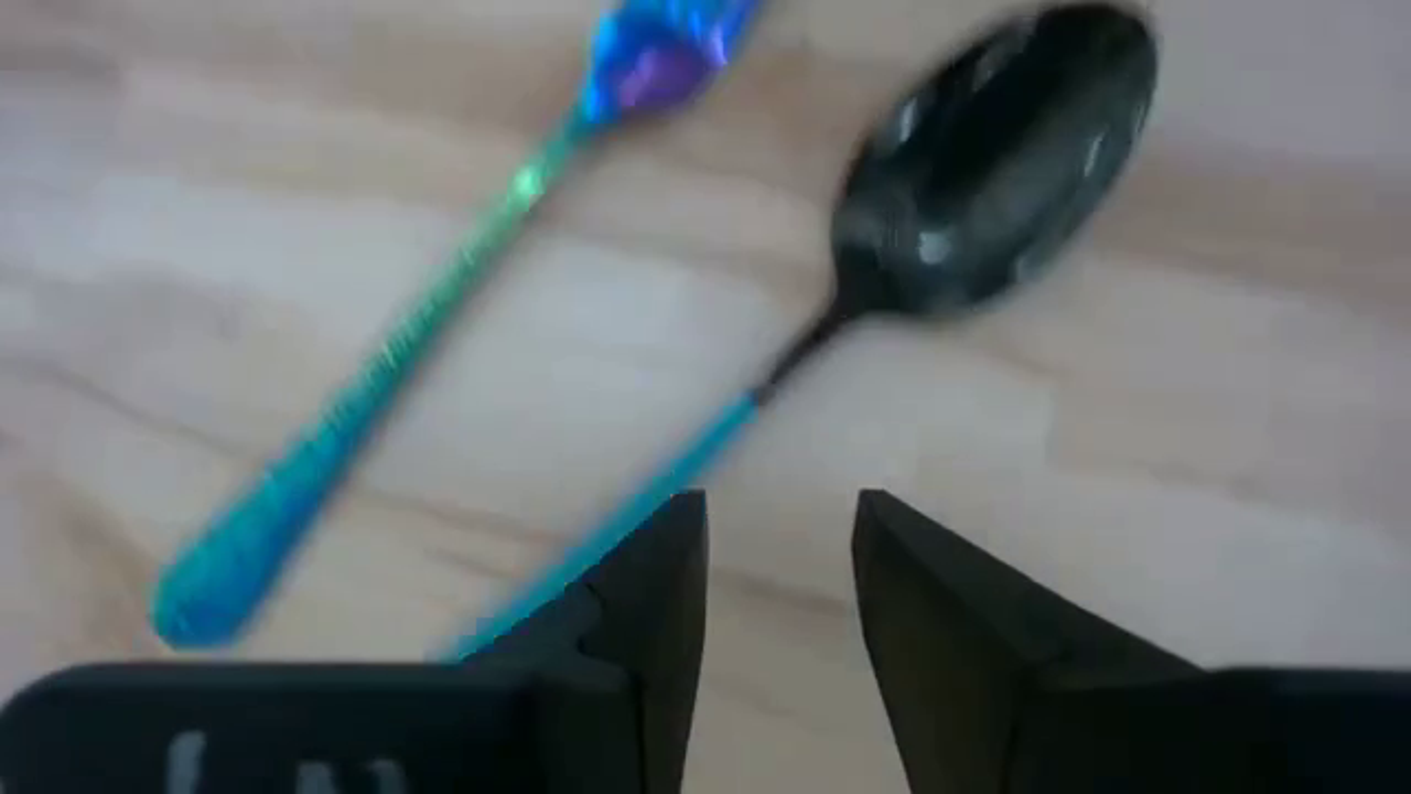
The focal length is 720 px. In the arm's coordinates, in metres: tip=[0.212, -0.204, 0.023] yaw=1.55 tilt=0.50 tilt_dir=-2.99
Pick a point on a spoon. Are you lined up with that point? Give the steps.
Spoon: pixel (968, 164)
Where the gripper would land: (782, 516)
Gap right in the image ≈ 0.035 m
Gap up in the image ≈ 0.064 m
Image right, in the arm's axes = (cos(yaw), sin(yaw)) = (cos(1.55), sin(1.55)) = (0.021, 1.000)
Image up, in the arm's axes = (-sin(yaw), cos(yaw)) = (-1.000, 0.021)
Move = gap right × image right + gap up × image up = 0.035 × (0.021, 1.000) + 0.064 × (-1.000, 0.021) = (-0.063, 0.036) m
Goal = tip + move = (0.212, -0.204) + (-0.063, 0.036) = (0.149, -0.168) m
Distance to move = √((-0.063)² + 0.036²) = 0.073 m
Lined up (within 0.02 m)? 0.073 ≥ 0.02, so no
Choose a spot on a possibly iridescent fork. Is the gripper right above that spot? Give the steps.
Possibly iridescent fork: pixel (442, 309)
Where the gripper would land: (782, 516)
Gap right in the image ≈ -0.075 m
Gap up in the image ≈ 0.044 m
Image right, in the arm's axes = (cos(yaw), sin(yaw)) = (cos(1.55), sin(1.55)) = (0.021, 1.000)
Image up, in the arm's axes = (-sin(yaw), cos(yaw)) = (-1.000, 0.021)
Move = gap right × image right + gap up × image up = -0.075 × (0.021, 1.000) + 0.044 × (-1.000, 0.021) = (-0.046, -0.074) m
Goal = tip + move = (0.212, -0.204) + (-0.046, -0.074) = (0.166, -0.278) m
Distance to move = √((-0.046)² + (-0.074)²) = 0.087 m
Lined up (within 0.02 m)? 0.087 ≥ 0.02, so no
